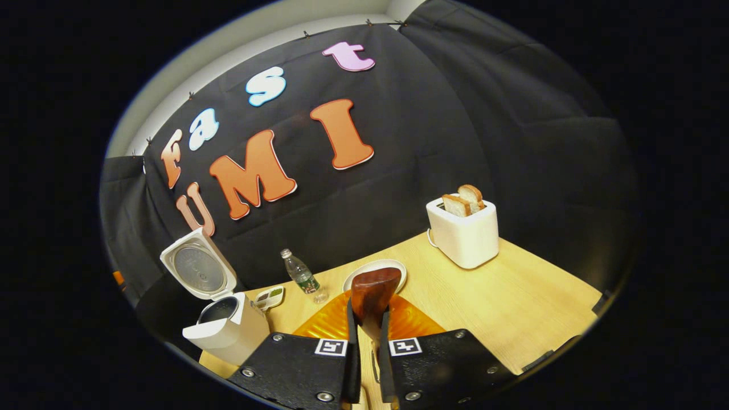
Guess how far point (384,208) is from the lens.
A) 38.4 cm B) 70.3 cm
B) 70.3 cm
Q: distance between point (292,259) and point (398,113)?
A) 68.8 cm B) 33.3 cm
A) 68.8 cm
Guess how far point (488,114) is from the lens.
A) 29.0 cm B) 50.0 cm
B) 50.0 cm
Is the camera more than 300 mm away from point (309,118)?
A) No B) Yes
B) Yes
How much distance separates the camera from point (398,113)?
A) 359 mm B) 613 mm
B) 613 mm
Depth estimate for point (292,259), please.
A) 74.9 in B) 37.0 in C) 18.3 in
C) 18.3 in
